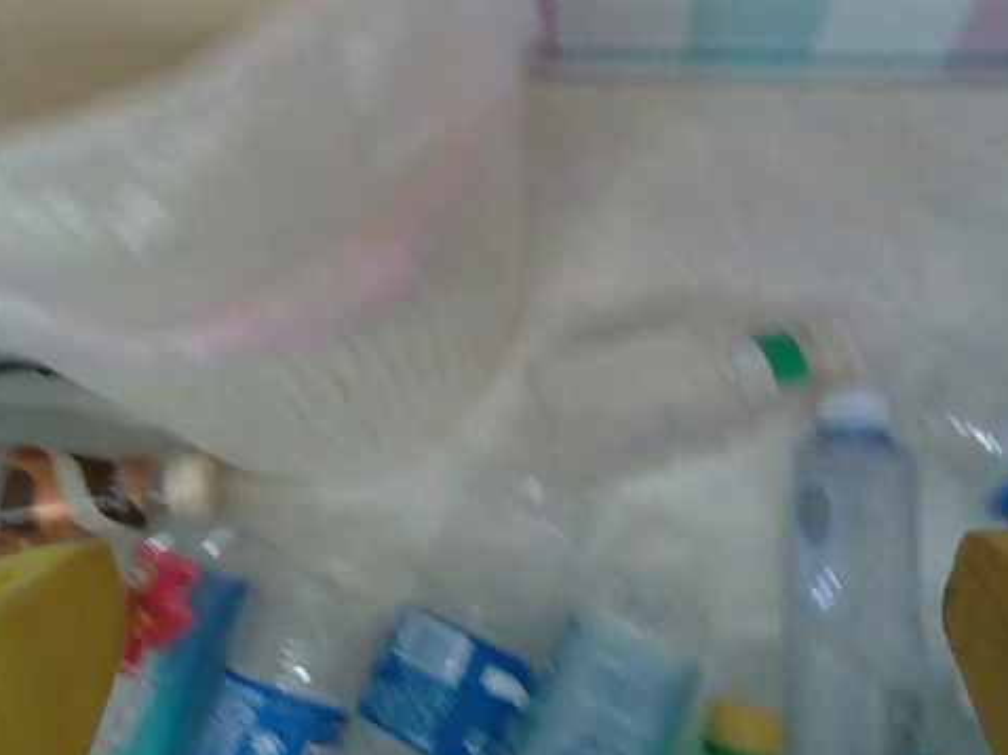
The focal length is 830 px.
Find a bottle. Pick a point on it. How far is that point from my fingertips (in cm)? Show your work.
Where the fingertips would meet: at (532, 583), depth ~ 9.3 cm
Bottle: at (855, 667), depth ~ 32.8 cm
Forward = object depth - fingertip depth = 32.8 - 9.3 = 23.5 cm
Right of the fingertips ~ 13.2 cm
Down from the fingertips ~ 12.3 cm
Straight-line distance = sqrt(forward**2 + right**2 + down**2) = sqrt(23.5**2 + 13.2**2 + 12.3**2) = 29.6 cm
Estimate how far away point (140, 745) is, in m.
0.328
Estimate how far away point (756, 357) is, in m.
0.399
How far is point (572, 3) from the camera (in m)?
0.542
